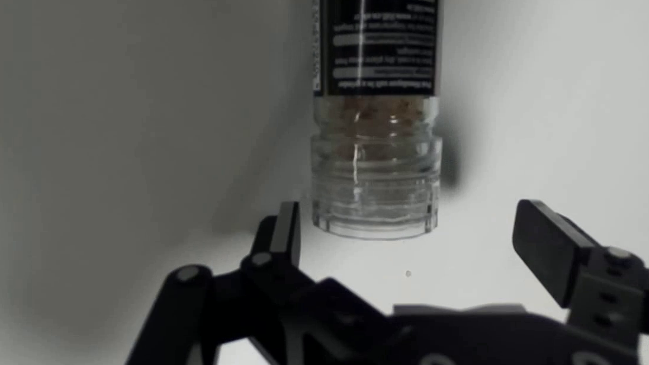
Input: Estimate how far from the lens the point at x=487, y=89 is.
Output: approximately 180 mm
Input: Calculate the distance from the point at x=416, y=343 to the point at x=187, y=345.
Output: approximately 46 mm
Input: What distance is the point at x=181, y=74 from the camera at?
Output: approximately 133 mm
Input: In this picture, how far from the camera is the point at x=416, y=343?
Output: approximately 78 mm
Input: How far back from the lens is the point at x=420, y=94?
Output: approximately 118 mm
